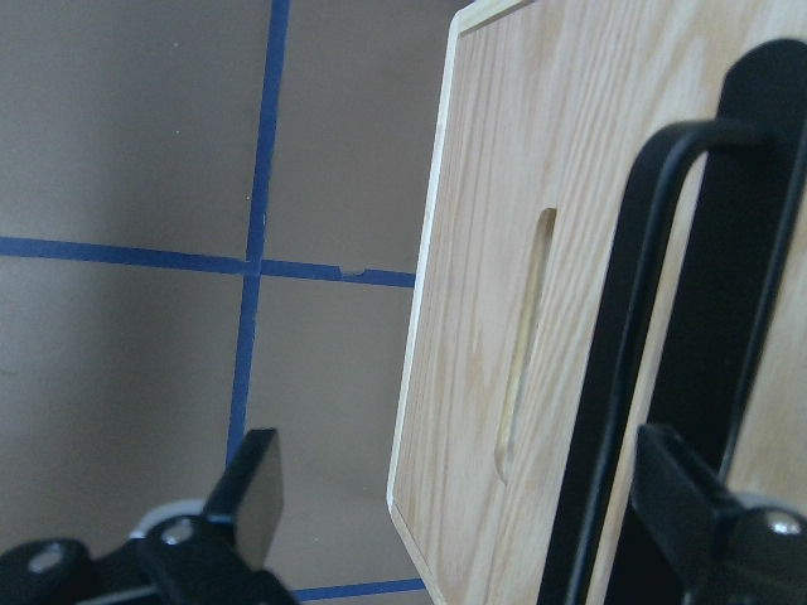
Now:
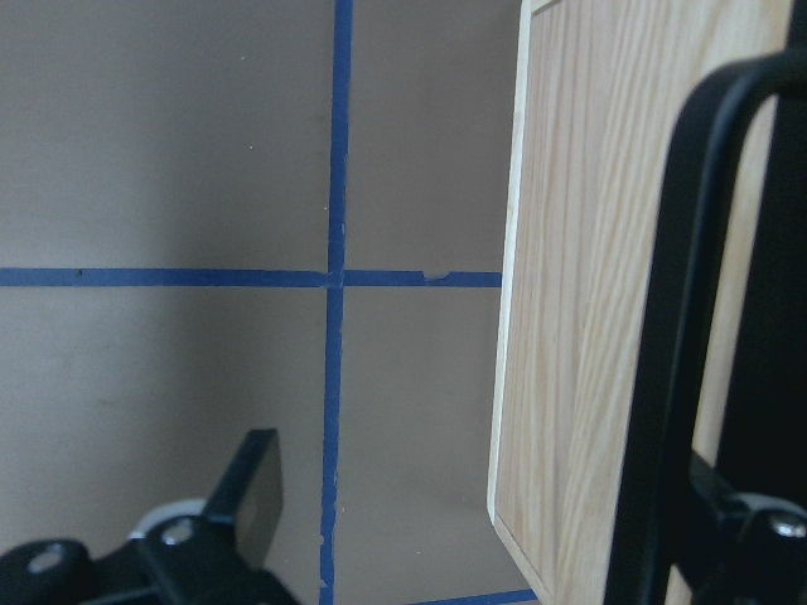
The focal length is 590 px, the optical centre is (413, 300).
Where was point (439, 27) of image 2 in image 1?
[371, 37]
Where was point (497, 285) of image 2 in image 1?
[409, 285]
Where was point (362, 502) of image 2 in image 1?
hidden
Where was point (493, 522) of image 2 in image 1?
[390, 511]
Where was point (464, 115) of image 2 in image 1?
[389, 122]
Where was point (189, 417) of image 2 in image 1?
[94, 393]
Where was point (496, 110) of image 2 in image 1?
[419, 121]
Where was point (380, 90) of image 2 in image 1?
[309, 89]
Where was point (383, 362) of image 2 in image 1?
[295, 351]
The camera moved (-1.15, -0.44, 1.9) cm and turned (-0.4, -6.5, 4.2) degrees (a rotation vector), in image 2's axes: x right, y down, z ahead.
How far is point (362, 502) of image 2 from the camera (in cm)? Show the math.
Same point in image 1: hidden, so can't triangulate
Depth ≈ 38.7 cm
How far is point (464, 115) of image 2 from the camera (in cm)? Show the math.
Same point in image 1: (389, 122)
Lens distortion: small
With the camera's turn undone = (389, 122) rotated by (0.4, 6.5, -4.2) degrees = (443, 117)
Shift in x = 443 − 464 = -21 px
Pixels from centre = 443 − 413 = 30 px
Depth = (focal length × move right − pixels from centre × move ahead) ÷ shift = (590 × (-1.15) − 30 × 1.9) ÷ (-21) = (-678.5 − 57) ÷ (-21) = -735.5 ÷ (-21) = 35.0 cm
